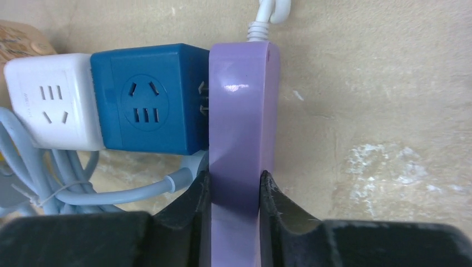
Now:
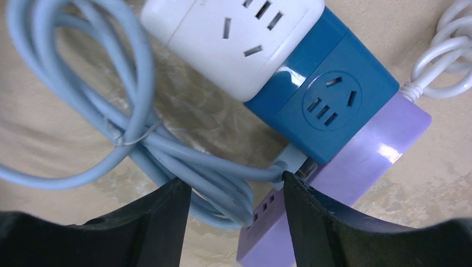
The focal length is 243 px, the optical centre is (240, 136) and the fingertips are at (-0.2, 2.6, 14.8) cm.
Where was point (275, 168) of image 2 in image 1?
[166, 179]
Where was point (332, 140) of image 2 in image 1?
[170, 130]
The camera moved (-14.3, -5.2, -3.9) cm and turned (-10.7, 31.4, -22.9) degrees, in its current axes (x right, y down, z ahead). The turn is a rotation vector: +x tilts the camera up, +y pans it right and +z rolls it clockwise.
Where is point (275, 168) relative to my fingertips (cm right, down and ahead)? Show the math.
Match in image 1: (166, 179)
Lens distortion: small
With the camera's turn undone = (166, 179) rotated by (10.7, -31.4, 22.9) degrees = (-36, 61)
Shift in x = -36 - 275 = -311 px
Pixels from centre = -36 - 240 = -276 px
Depth = (focal length × move right - pixels from centre × move ahead) / shift = (243 × (-14.3) - (-276) × (-3.9)) / (-311) = (-3474.9 - 1076.4) / (-311) = -4551.3 / (-311) = 14.6 cm
Right of the camera = (x - centre x) × depth / focal length = (275 - 240) × 14.6 / 243 = 2.1 cm
Down from the camera = (y - centre y) × depth / focal length = (168 - 136) × 14.6 / 243 = 1.9 cm
From the fingertips = (right, down, depth) - fingertips = (2.1, 1.9, 14.6) - (-0.2, 2.6, 14.8) = (2.3, -0.7, -0.2) cm
Would closing now pinch that exact spot? maybe
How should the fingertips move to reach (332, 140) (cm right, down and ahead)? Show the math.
Match in image 1: (170, 130)
Lens distortion: small
With the camera's turn undone = (170, 130) rotated by (10.7, -31.4, 22.9) degrees = (-3, -3)
Shift in x = -3 - 332 = -335 px
Pixels from centre = -3 - 240 = -243 px
Depth = (focal length × move right - pixels from centre × move ahead) / shift = (243 × (-14.3) - (-243) × (-3.9)) / (-335) = (-3474.9 - 947.7) / (-335) = -4422.6 / (-335) = 13.2 cm
Right of the camera = (x - centre x) × depth / focal length = (332 - 240) × 13.2 / 243 = 5.0 cm
Down from the camera = (y - centre y) × depth / focal length = (140 - 136) × 13.2 / 243 = 0.2 cm
From the fingertips = (right, down, depth) - fingertips = (5.0, 0.2, 13.2) - (-0.2, 2.6, 14.8) = (5.2, -2.4, -1.6) cm
Would closing now pinch that exact spot? no
